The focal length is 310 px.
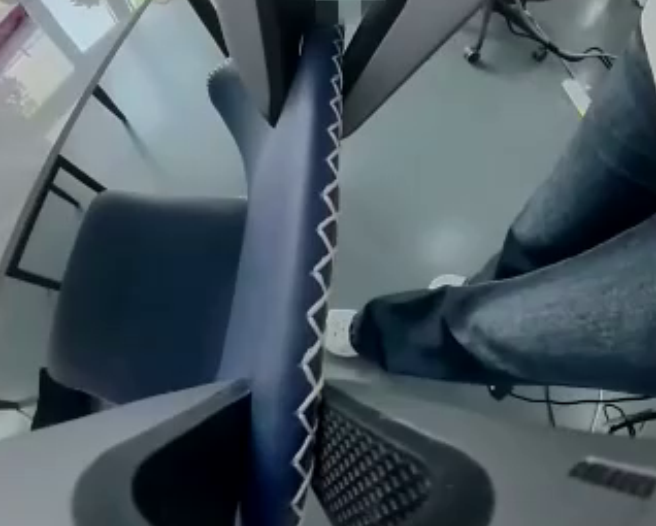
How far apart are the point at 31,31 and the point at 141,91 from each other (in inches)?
42.72

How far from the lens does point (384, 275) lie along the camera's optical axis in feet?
3.435

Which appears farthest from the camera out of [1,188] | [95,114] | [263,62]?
[95,114]

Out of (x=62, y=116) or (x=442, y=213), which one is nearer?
(x=62, y=116)

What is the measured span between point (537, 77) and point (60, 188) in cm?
222.3

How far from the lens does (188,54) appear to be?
124.5cm

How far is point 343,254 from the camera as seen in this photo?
106.4 cm

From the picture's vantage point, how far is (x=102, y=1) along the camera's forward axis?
0.292 meters

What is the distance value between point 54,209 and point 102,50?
1.163 meters

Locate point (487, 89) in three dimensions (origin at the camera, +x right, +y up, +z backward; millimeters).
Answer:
(742, 746, -1231)

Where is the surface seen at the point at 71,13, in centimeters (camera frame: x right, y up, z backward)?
(-38.5, 38.3, -28.7)

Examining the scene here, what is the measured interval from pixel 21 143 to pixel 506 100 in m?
1.623

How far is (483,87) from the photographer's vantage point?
1.233 meters

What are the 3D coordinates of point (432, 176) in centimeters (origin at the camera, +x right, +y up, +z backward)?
(39.3, 31.4, -112.9)

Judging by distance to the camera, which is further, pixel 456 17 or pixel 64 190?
pixel 64 190

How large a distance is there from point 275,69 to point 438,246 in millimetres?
1037

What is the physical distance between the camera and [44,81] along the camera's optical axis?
244mm

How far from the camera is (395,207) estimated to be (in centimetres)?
110.0

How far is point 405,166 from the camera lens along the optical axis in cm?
113.8

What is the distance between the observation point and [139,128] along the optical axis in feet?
3.704

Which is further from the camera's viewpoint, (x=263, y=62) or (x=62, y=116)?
(x=62, y=116)

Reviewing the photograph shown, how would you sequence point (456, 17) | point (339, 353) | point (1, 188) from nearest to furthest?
point (456, 17)
point (1, 188)
point (339, 353)

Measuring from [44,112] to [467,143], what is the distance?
131.3cm
